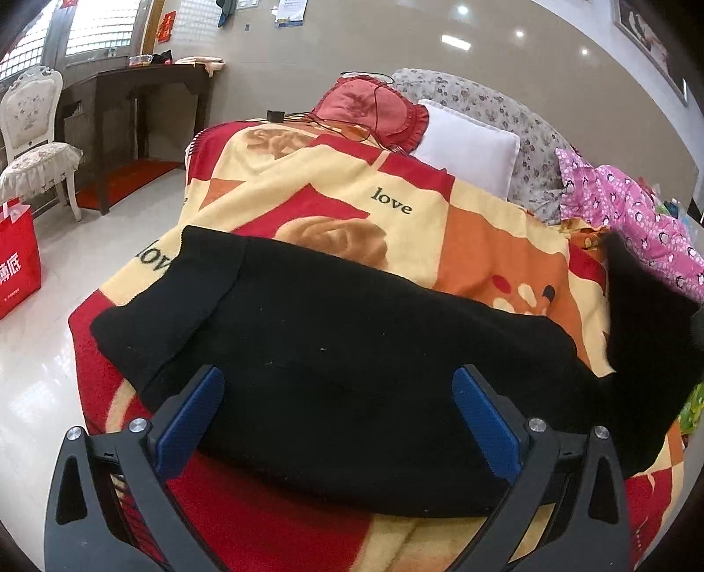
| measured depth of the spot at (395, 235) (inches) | 11.0 |
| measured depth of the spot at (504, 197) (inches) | 30.4 |
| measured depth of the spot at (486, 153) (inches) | 29.0 |
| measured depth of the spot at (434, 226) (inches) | 12.2 |
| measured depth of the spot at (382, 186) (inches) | 13.4 |
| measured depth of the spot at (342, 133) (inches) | 29.5 |
